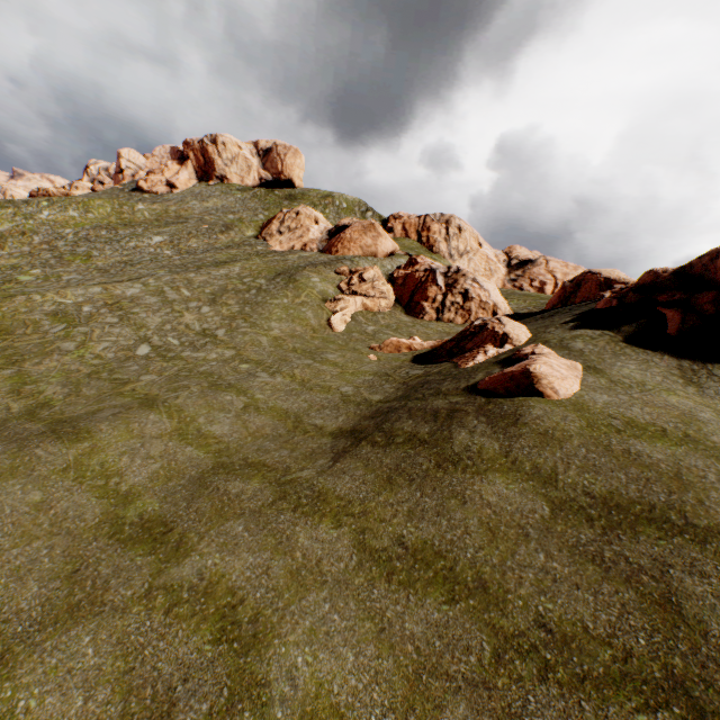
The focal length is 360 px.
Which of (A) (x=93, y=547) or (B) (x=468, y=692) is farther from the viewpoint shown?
(A) (x=93, y=547)

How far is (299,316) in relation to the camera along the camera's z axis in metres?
28.1

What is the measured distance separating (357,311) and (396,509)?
78.7 feet

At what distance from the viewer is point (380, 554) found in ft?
26.8

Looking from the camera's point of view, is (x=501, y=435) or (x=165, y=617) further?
(x=501, y=435)

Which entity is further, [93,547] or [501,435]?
[501,435]

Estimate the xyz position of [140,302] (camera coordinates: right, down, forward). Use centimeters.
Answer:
(-1665, -439, 2725)

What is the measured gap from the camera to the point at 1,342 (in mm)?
20422

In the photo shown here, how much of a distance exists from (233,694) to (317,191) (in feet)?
272

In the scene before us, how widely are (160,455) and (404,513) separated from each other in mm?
8459

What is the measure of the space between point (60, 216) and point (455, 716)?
65.1 metres

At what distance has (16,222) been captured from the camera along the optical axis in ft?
146

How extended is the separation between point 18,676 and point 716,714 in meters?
10.9

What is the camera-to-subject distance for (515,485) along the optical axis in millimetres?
9250

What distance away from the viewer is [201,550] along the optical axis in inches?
330

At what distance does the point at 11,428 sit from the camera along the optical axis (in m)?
13.5

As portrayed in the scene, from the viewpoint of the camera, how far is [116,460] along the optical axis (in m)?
11.6

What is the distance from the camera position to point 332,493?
9914 mm

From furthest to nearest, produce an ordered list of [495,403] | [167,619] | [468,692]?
[495,403]
[167,619]
[468,692]

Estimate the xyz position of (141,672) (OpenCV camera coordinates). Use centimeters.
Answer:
(-379, 540, 623)

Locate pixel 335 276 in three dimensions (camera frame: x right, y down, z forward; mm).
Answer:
(-2394, -8294, 35625)

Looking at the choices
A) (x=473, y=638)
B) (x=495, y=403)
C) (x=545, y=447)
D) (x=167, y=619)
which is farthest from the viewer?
(x=495, y=403)

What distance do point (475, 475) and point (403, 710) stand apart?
5256 mm
